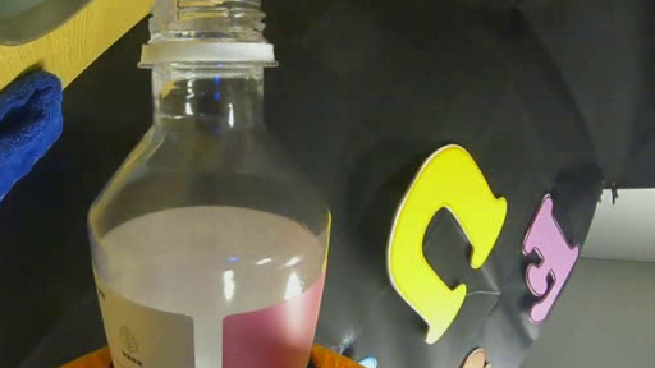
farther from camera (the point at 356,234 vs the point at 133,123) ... the point at 356,234
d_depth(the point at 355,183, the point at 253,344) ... 52.0 cm
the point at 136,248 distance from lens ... 7.2 cm
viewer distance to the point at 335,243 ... 57.1 cm
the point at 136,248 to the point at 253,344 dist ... 3.5 cm
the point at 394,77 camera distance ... 59.6 cm
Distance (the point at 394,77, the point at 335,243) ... 29.1 cm
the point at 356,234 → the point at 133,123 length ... 35.2 cm
